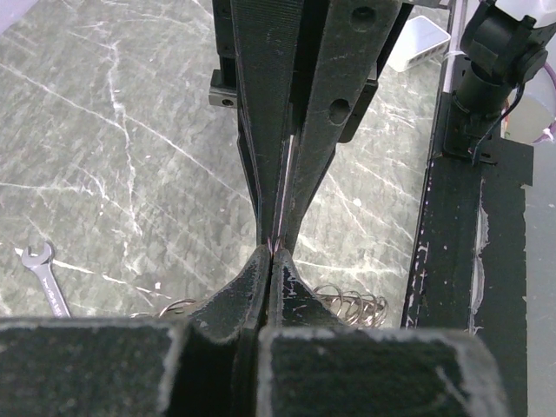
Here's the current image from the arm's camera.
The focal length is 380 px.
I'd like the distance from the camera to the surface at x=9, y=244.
About 43.4 centimetres.
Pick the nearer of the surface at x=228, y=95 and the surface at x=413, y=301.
The surface at x=228, y=95.
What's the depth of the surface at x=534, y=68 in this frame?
About 40.2 centimetres.
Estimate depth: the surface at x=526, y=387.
About 33.5 centimetres.
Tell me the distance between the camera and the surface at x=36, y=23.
About 64.2 centimetres.
